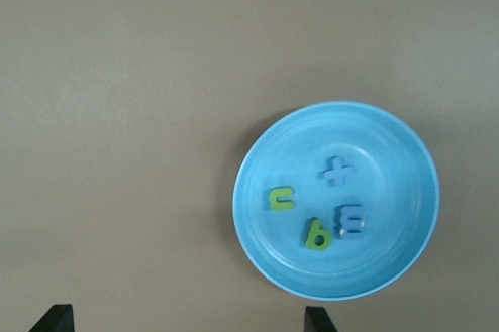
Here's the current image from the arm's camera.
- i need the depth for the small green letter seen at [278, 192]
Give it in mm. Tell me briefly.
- About 395 mm from the camera.
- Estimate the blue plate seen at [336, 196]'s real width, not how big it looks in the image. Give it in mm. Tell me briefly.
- It's about 198 mm across.
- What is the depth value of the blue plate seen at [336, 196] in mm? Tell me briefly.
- 401 mm, roughly.
